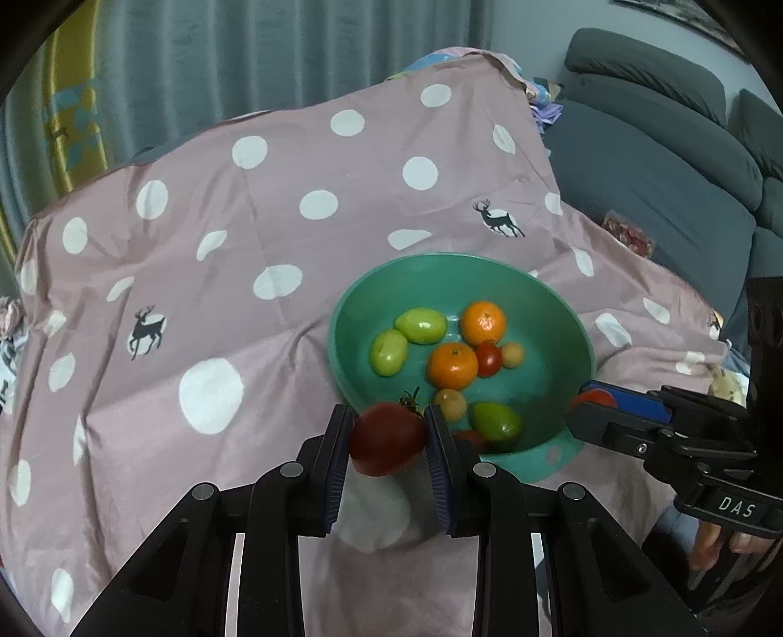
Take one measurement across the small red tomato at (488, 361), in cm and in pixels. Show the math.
Actual size ≈ 3.1 cm
Endpoints: (487, 342), (490, 376)
Size in the image = √((490 - 487)² + (376 - 342)²) = 34 px
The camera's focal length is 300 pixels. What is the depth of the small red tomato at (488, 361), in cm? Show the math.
Depth = focal length × actual size / size in the image = 300 × 3.1 / 34 = 27.4 cm
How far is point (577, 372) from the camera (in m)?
0.206
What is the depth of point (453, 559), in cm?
13.7
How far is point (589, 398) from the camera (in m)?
0.122
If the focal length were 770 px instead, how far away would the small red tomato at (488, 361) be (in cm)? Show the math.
Depth = focal length × actual size / size in the image = 770 × 3.1 / 34 = 70.2 cm
